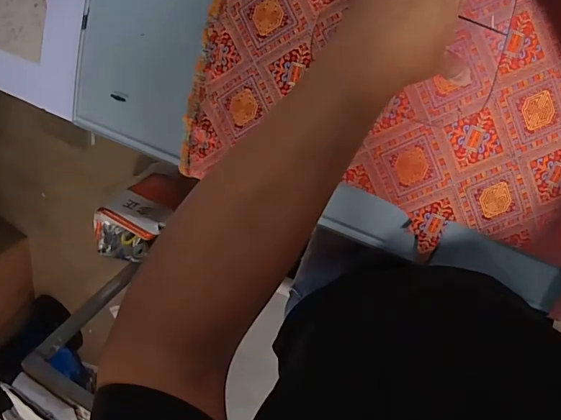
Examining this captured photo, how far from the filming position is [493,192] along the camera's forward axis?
40.7cm

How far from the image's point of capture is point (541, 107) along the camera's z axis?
0.356 metres

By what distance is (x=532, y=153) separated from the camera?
37.6cm

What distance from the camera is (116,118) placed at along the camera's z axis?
53.3 centimetres

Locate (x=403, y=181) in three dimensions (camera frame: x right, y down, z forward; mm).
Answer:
(124, -29, 434)

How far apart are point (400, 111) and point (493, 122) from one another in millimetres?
91

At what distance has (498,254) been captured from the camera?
0.432 meters

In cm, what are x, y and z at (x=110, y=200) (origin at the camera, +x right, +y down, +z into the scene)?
(-74.3, -3.8, 183.0)

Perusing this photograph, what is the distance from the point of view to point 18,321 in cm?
235.0

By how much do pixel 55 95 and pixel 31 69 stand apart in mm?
75

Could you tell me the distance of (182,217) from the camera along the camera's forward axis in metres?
0.264

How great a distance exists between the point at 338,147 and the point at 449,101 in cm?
17.4

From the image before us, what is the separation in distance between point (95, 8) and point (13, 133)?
1848 millimetres

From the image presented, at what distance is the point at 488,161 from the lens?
396 mm

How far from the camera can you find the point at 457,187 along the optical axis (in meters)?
0.417

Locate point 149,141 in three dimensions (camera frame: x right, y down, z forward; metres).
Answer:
(-0.163, -0.084, 0.528)
